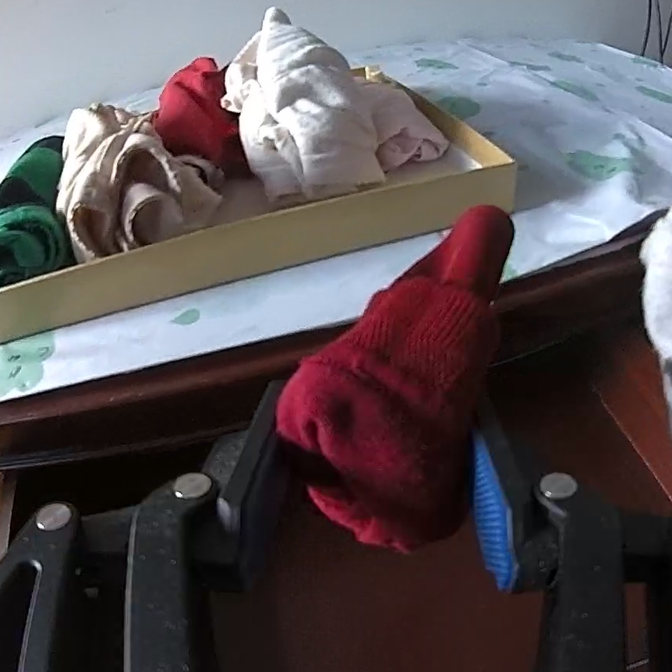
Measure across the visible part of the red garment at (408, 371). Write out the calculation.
True size ≈ 3.6 cm
Edges: (315, 354), (481, 385)
Size in pixels = sqrt((481 - 315)^2 + (385 - 354)^2) = 169 px
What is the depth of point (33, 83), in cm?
53.7
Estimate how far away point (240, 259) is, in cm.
20.9
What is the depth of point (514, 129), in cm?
34.5
